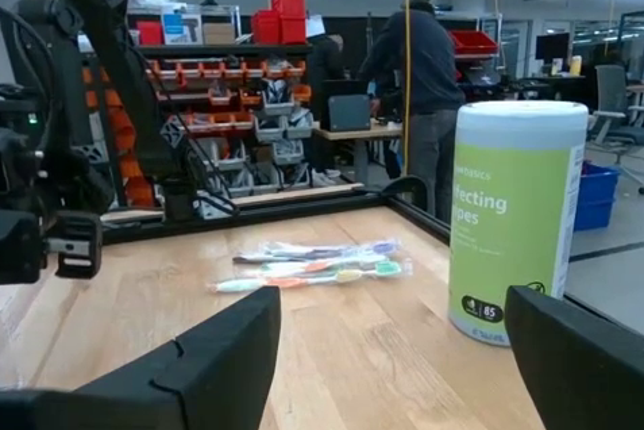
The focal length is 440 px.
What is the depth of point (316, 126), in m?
2.384
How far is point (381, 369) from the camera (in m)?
0.382
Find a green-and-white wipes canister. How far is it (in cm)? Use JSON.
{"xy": [520, 137], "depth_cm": 33.6}
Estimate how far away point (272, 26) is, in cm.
217.3
